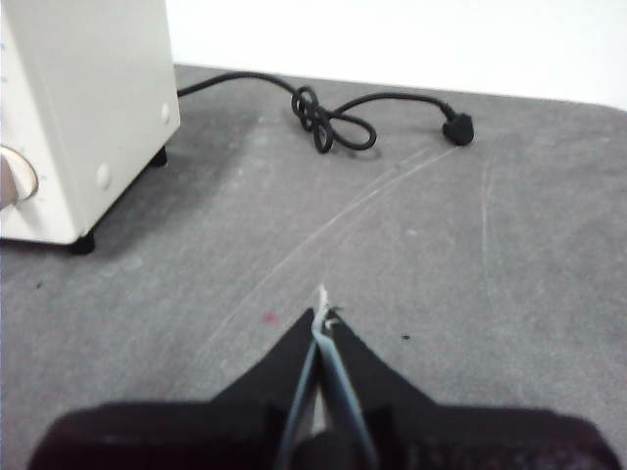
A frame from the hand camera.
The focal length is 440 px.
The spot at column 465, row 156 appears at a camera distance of 51.0 centimetres.
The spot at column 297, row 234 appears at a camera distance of 36.6 centimetres.
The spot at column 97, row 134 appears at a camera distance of 29.9 centimetres.
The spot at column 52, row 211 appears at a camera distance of 27.4 centimetres.
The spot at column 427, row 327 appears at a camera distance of 29.1 centimetres.
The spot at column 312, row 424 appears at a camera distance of 11.0 centimetres.
